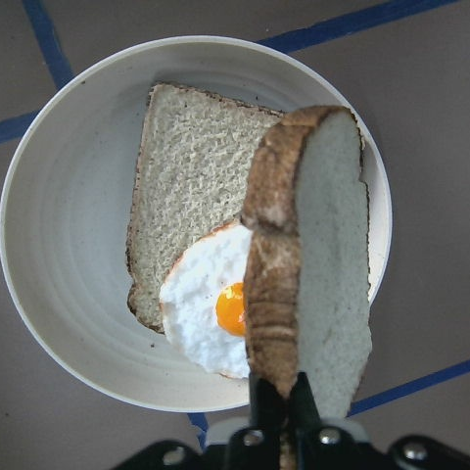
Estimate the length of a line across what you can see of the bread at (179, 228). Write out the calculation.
Physical size ≈ 12.8 cm
Edge pixels: (150, 327), (218, 95)
Apparent size = √((218 − 150)² + (327 − 95)²) = 242 px
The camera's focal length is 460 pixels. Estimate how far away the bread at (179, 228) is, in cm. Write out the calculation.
Distance = focal length × physical size ÷ apparent size = 460 × 12.8 ÷ 242 = 24.3 cm
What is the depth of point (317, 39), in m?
0.24
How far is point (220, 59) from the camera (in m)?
0.21
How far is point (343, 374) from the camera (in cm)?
17.7
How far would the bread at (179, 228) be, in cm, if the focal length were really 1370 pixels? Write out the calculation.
Distance = focal length × physical size ÷ apparent size = 1370 × 12.8 ÷ 242 = 72.5 cm
